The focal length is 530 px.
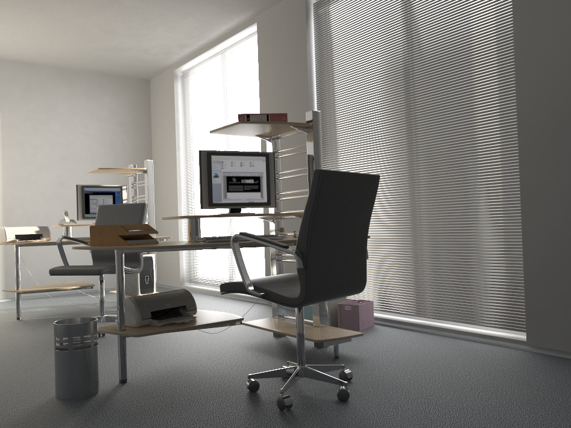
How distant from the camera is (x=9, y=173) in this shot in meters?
6.66

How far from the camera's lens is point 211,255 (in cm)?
656

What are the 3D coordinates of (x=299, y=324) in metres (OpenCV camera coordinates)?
(0.07, 0.54, 2.60)

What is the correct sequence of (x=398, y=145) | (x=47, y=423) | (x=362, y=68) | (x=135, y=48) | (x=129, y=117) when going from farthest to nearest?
(x=129, y=117) > (x=135, y=48) > (x=362, y=68) > (x=398, y=145) > (x=47, y=423)

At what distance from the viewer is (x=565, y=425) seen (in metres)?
2.06

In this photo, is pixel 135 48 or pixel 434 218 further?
pixel 135 48

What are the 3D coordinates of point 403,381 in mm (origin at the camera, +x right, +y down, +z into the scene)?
(599, 849, 2703)

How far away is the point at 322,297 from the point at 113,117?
594 cm

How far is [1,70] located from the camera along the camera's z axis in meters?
6.64

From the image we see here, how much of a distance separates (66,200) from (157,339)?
3824mm

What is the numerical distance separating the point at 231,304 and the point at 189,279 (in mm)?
1776

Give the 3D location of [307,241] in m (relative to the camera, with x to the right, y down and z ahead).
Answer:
(0.10, 0.12, 2.29)

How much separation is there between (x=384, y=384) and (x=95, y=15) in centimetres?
465

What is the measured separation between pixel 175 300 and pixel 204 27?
12.2 ft

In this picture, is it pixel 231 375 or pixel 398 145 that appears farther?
pixel 398 145

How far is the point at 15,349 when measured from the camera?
379cm

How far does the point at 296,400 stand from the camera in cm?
247

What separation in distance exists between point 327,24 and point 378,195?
5.73 ft

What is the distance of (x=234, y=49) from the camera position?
19.9ft

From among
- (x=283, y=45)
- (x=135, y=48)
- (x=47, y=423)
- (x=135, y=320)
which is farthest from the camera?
(x=135, y=48)

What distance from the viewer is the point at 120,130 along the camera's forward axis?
24.6 ft

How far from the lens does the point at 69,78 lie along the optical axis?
23.4 feet

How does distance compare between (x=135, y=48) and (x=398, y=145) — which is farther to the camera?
(x=135, y=48)
